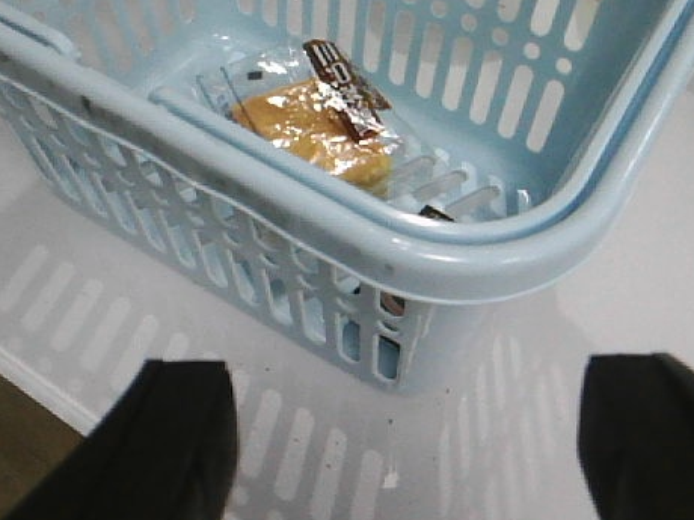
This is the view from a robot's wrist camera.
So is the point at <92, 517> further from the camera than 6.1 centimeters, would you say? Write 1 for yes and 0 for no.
1
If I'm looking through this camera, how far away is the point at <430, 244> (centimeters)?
Maybe 20.4 centimeters.
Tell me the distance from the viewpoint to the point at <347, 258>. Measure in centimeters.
About 21.5 centimeters from the camera.
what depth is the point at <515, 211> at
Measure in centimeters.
It's about 43.8 centimeters away.
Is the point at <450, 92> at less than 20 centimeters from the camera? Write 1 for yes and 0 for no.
0
